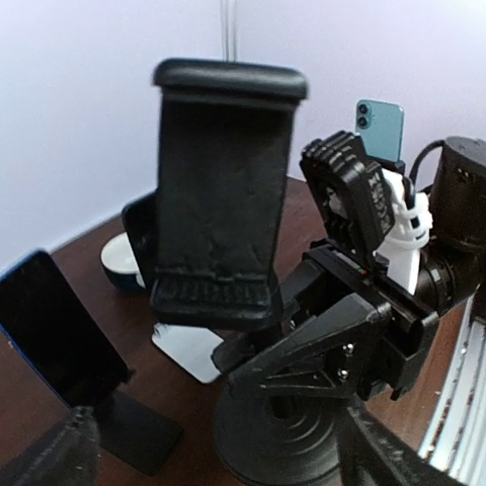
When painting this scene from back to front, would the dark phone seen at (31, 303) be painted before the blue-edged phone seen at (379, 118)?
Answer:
no
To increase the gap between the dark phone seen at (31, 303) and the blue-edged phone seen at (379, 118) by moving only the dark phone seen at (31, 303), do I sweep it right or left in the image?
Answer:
left
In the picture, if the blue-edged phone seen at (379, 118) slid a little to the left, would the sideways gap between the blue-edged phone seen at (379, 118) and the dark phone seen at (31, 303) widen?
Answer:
no
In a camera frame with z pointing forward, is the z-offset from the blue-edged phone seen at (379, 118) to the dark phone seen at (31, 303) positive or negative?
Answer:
negative
